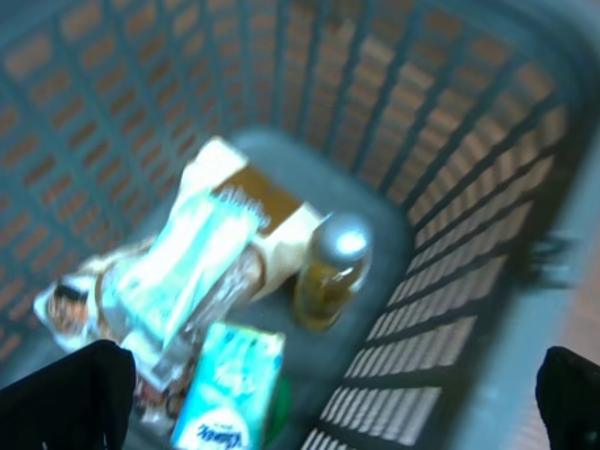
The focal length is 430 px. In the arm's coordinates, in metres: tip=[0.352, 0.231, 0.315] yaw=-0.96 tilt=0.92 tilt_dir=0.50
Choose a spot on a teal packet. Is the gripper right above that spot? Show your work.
Teal packet: pixel (241, 359)
Where the gripper would land: (279, 406)
Gap right in the image ≈ -0.028 m
Gap up in the image ≈ 0.022 m
Image right, in the arm's axes = (cos(yaw), sin(yaw)) = (cos(-0.96), sin(-0.96)) = (0.574, -0.819)
Image up, in the arm's axes = (-sin(yaw), cos(yaw)) = (0.819, 0.574)
Move = gap right · image right + gap up · image up = -0.028 · (0.574, -0.819) + 0.022 · (0.819, 0.574) = (0.002, 0.036) m
Target = tip + move = (0.352, 0.231) + (0.002, 0.036) = (0.354, 0.267) m
Distance to move = √(0.002² + 0.036²) = 0.036 m
Lined up (within 0.02 m)? 0.036 ≥ 0.02, so no
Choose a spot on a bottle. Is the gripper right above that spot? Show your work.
Bottle: pixel (332, 276)
Where the gripper would land: (279, 406)
Gap right in the image ≈ 0.025 m
Gap up in the image ≈ 0.072 m
Image right, in the arm's axes = (cos(yaw), sin(yaw)) = (cos(-0.96), sin(-0.96)) = (0.574, -0.819)
Image up, in the arm's axes = (-sin(yaw), cos(yaw)) = (0.819, 0.574)
Move = gap right · image right + gap up · image up = 0.025 · (0.574, -0.819) + 0.072 · (0.819, 0.574) = (0.073, 0.021) m
Target = tip + move = (0.352, 0.231) + (0.073, 0.021) = (0.425, 0.252) m
Distance to move = √(0.073² + 0.021²) = 0.076 m
Lined up (within 0.02 m)? 0.076 ≥ 0.02, so no
